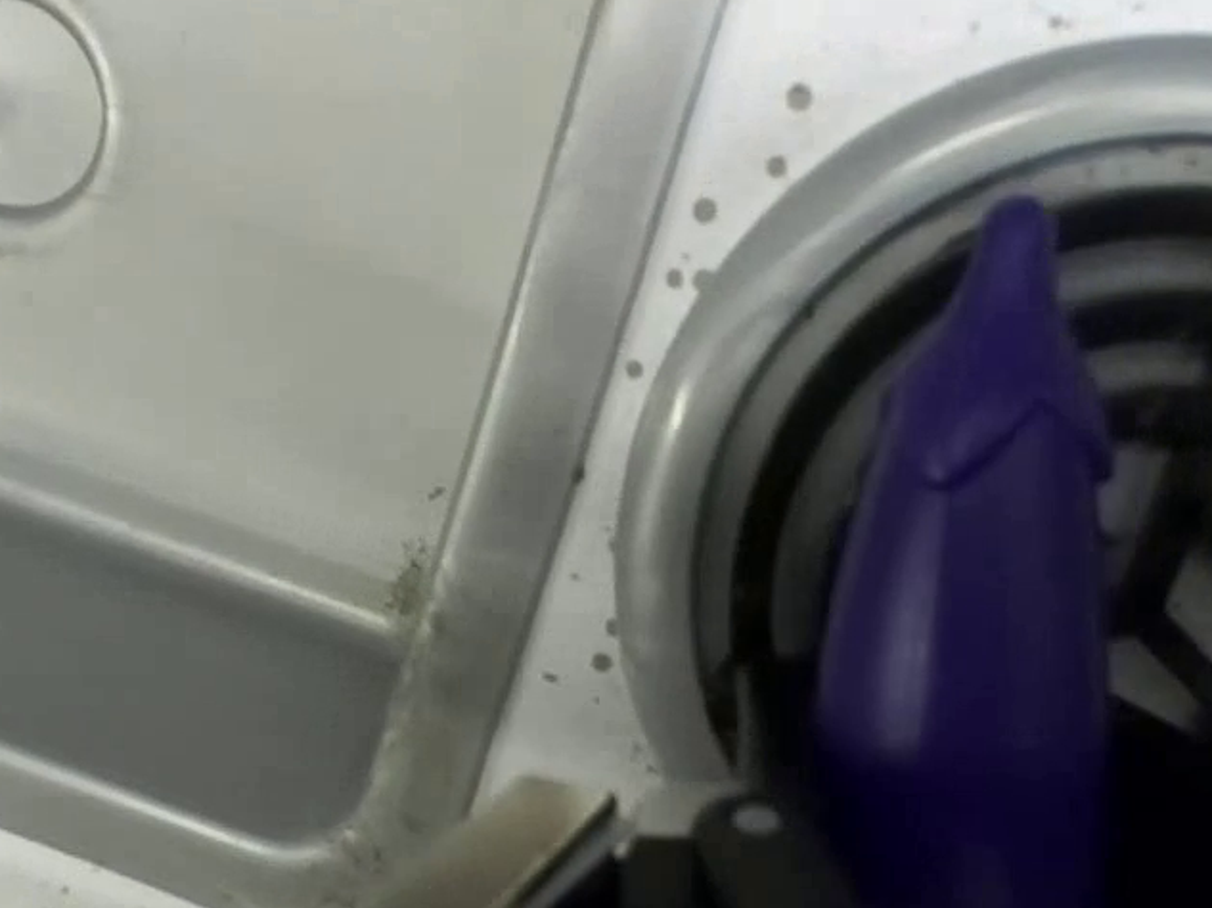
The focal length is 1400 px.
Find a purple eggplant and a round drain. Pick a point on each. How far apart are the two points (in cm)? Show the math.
Purple eggplant: at (965, 560), depth: about 13.4 cm
Round drain: at (4, 98), depth: about 24.5 cm
Gap across the image: about 16.9 cm
Depth gap = 24.5 - 13.4 = 11.1 cm
Straight-line distance = sqrt(gap across the image^2 + depth gap^2) = sqrt(16.9^2 + 11.1^2) = 20.2 cm
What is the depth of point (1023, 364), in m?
0.132
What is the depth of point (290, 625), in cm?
25.5
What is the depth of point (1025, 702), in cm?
13.6
